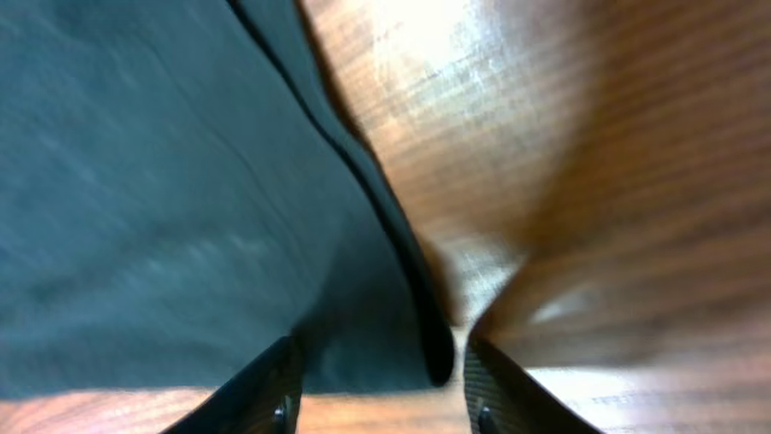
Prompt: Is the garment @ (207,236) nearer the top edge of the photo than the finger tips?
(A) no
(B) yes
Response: (B)

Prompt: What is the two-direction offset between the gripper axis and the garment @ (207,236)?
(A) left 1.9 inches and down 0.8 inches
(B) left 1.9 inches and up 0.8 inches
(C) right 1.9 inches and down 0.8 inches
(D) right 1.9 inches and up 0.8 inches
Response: (B)

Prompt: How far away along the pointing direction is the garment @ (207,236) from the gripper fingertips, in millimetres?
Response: 23 millimetres

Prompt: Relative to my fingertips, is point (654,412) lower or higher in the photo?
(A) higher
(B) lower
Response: (B)

